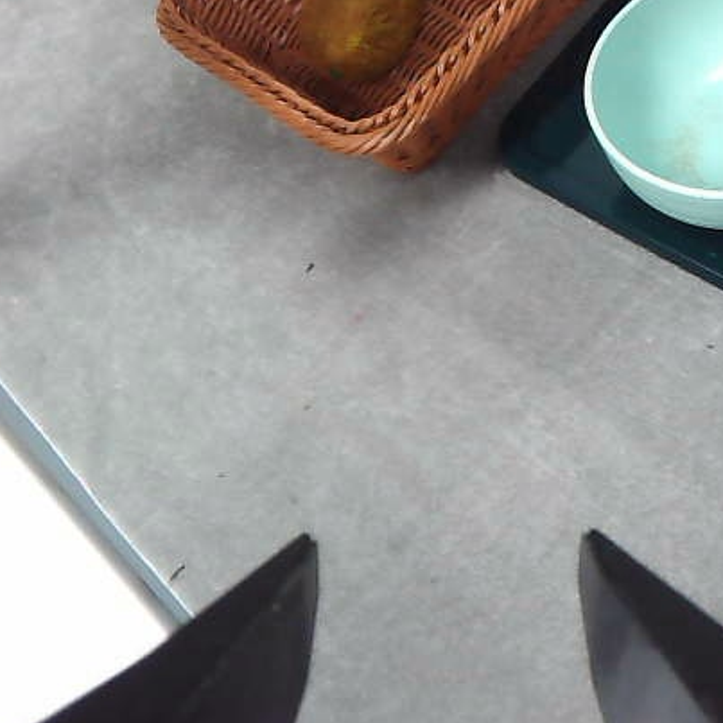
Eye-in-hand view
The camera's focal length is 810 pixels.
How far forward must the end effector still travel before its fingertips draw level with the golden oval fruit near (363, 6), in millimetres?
334

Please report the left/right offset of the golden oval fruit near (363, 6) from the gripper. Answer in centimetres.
4.0 to the left

